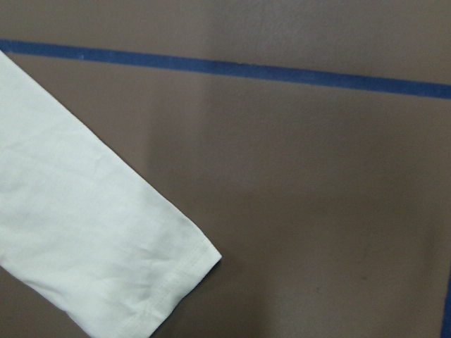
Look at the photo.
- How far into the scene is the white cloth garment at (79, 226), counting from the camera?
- Looks like 25 cm.
